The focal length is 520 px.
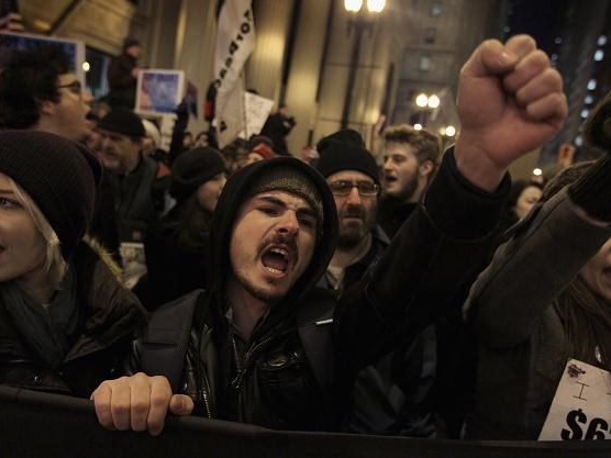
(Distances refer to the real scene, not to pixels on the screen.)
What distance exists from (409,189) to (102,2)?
406 inches

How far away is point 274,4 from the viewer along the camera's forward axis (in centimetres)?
1699

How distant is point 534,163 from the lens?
13753mm

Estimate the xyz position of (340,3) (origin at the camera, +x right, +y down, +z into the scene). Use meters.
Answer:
(1.41, -9.21, 21.40)

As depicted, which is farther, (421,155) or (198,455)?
(421,155)

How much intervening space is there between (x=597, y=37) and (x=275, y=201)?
271 feet

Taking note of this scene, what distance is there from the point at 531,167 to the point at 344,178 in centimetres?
1150

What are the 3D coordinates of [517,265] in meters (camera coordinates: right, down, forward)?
(0.54, 0.09, 1.34)

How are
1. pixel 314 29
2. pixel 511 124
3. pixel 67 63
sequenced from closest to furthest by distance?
1. pixel 511 124
2. pixel 67 63
3. pixel 314 29

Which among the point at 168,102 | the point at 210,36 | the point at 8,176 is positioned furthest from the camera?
the point at 210,36

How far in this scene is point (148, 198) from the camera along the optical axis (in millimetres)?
4335

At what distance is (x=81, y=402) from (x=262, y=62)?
1661cm

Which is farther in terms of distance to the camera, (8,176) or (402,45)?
(402,45)

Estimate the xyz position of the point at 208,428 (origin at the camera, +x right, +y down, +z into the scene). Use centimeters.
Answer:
(-21, 42, 110)

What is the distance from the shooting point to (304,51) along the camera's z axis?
20.4 meters

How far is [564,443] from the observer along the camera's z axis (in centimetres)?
115

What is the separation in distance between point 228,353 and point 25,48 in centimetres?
279

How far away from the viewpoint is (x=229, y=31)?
4.96 meters

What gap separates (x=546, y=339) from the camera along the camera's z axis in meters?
1.53

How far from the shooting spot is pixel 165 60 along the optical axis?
1330 centimetres

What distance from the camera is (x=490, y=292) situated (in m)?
1.41

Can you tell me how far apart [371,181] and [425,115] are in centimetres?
1447
